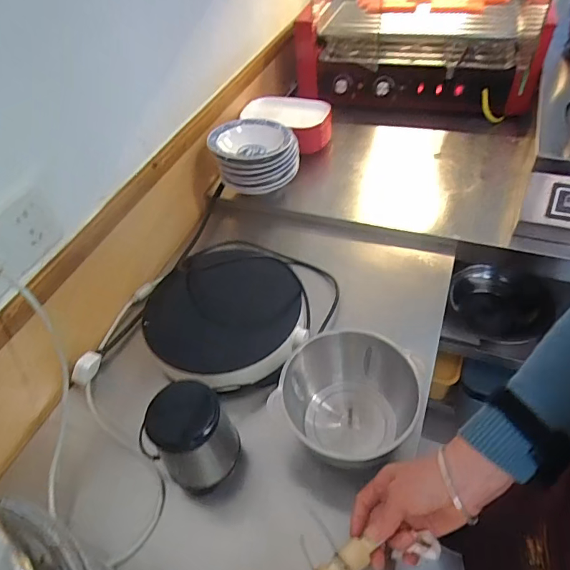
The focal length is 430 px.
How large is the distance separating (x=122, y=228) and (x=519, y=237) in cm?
83.4

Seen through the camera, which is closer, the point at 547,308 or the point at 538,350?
the point at 538,350

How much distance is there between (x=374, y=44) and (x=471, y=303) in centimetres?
71.7

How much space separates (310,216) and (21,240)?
531 millimetres

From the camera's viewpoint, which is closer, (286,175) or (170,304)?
(170,304)

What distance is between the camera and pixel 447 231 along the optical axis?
807mm

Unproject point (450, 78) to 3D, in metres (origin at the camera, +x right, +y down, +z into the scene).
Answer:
(0.386, -0.481, 1.007)

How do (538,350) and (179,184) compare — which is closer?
(538,350)

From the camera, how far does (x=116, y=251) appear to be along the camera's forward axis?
3.389ft

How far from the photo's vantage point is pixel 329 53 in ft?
3.63

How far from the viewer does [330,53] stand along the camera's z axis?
3.635 ft

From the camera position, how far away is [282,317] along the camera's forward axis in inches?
29.05

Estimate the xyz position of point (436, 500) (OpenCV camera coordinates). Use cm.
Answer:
(14.4, 20.6, 41.2)

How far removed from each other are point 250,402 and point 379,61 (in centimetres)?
92.0

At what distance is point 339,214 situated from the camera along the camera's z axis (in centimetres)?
90.2

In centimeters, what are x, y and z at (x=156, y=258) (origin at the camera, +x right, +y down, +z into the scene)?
(-32.1, -6.5, 108.0)

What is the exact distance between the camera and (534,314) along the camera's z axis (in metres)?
1.03

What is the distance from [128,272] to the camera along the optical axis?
42.03 inches

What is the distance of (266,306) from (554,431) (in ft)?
1.48

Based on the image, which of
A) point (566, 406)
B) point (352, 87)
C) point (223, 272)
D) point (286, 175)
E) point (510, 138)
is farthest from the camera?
point (352, 87)

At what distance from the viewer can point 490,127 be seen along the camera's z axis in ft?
3.39

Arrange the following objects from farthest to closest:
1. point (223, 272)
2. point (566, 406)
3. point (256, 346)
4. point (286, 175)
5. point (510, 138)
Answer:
point (510, 138) → point (286, 175) → point (256, 346) → point (223, 272) → point (566, 406)

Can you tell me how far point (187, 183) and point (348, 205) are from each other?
1.193 ft
